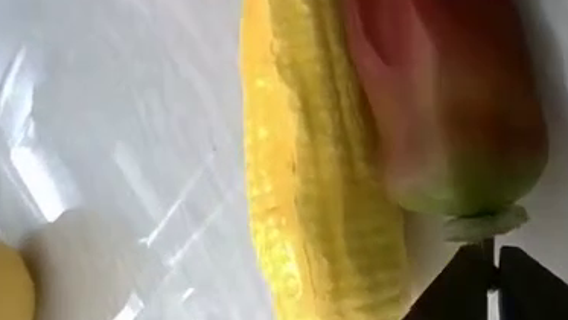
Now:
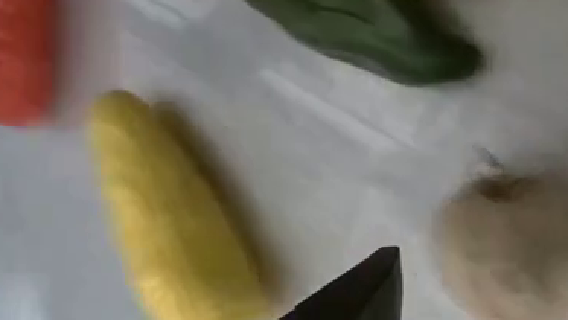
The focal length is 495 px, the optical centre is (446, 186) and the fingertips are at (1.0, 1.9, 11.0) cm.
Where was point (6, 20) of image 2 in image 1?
out of view
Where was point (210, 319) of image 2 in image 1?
out of view
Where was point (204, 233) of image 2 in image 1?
[372, 193]
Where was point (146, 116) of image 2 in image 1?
out of view
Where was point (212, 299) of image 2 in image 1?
[363, 297]
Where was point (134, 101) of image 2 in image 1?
out of view
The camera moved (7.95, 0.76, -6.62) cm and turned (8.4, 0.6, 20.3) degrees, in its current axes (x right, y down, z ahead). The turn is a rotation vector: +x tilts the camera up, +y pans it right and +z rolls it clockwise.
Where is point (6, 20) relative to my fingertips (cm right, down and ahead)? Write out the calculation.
Match in image 1: out of view, so can't triangulate
Depth by eye ≈ 21.8 cm
Right of the camera ≈ -19.6 cm
Down from the camera ≈ -7.4 cm
Offset = (right, down, depth) − fingertips = (-19.6, -7.4, 21.8) − (1.0, 1.9, 11.0) = (-20.6, -9.3, 10.8) cm
Between the fingers? no
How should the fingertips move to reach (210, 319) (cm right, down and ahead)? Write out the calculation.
Match in image 1: out of view, so can't triangulate
Depth by eye ≈ 18.4 cm
Right of the camera = (x − centre x) × depth / focal length = (210 − 446) × 18.4 / 495 = -8.8 cm
Down from the camera = (y − centre y) × depth / focal length = (319 − 186) × 18.4 / 495 = 4.9 cm
Offset = (right, down, depth) − fingertips = (-8.8, 4.9, 18.4) − (1.0, 1.9, 11.0) = (-9.8, 3.0, 7.4) cm
Between the fingers? no
